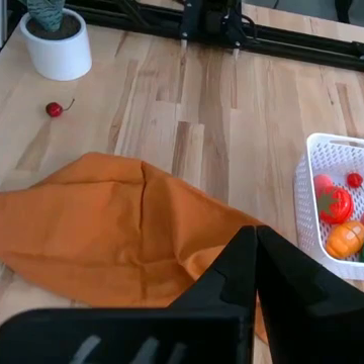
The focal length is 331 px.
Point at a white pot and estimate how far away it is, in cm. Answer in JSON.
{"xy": [58, 50], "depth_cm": 50.1}
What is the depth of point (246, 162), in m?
0.529
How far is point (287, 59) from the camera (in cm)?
69.8
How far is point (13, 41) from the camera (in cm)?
57.1
